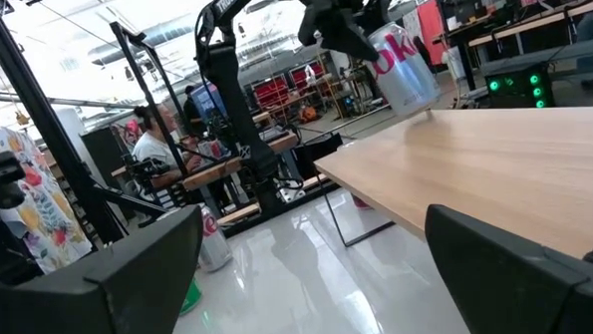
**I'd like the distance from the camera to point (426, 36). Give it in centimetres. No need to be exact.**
458 cm

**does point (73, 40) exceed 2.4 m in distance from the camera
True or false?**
true

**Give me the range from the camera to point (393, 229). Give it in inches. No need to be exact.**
20 in

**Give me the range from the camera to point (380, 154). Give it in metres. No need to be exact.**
0.41 m

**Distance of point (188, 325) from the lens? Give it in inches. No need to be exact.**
19 in

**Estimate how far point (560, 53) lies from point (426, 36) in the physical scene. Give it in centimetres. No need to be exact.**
206 cm

